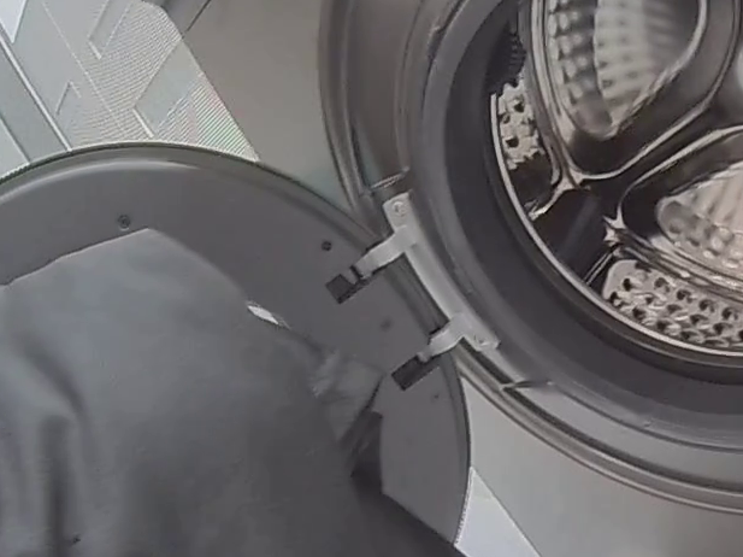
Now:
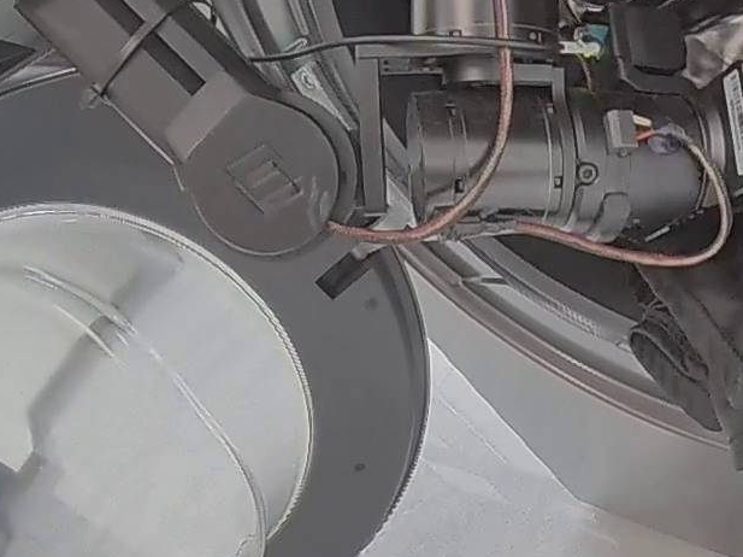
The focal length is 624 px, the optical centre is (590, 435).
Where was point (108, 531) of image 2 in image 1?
out of view
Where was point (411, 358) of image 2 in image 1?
[460, 450]
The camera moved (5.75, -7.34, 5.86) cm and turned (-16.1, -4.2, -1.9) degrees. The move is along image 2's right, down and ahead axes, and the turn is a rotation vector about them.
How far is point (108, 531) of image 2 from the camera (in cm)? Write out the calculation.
Match in image 1: out of view, so can't triangulate
Estimated depth ≈ 36.9 cm
